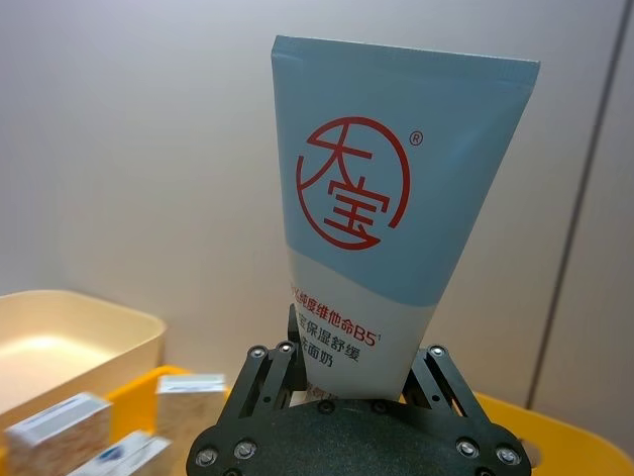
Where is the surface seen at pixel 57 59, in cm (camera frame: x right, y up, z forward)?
(-38.9, 26.8, 59.1)

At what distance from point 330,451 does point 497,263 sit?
0.35 meters

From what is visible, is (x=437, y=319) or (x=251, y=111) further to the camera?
(x=251, y=111)

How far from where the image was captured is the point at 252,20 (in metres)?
0.47

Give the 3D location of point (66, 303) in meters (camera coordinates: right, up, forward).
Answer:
(-0.387, -0.101, 0.611)

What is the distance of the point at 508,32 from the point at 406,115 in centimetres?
38.3

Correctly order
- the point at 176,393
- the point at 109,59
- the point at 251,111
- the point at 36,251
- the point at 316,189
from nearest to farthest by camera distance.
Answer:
1. the point at 316,189
2. the point at 176,393
3. the point at 251,111
4. the point at 109,59
5. the point at 36,251

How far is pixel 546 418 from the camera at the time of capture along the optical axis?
38.7 cm

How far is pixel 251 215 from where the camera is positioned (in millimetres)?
500

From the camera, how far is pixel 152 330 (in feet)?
1.85

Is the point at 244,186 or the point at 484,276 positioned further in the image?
the point at 244,186

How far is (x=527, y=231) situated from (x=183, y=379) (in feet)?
1.21

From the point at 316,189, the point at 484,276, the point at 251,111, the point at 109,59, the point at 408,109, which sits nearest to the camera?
the point at 408,109

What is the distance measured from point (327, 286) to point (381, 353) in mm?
27

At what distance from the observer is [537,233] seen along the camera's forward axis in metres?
0.39

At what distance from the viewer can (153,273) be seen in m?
0.57

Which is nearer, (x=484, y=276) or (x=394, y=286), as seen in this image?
(x=394, y=286)

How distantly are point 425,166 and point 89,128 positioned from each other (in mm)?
628

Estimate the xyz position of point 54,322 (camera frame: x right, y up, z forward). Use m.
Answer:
(-0.406, -0.131, 0.611)

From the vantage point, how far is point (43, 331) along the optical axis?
23.90 inches

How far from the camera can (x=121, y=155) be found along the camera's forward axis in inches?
22.31

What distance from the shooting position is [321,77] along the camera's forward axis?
0.302 feet

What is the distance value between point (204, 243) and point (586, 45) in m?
0.47
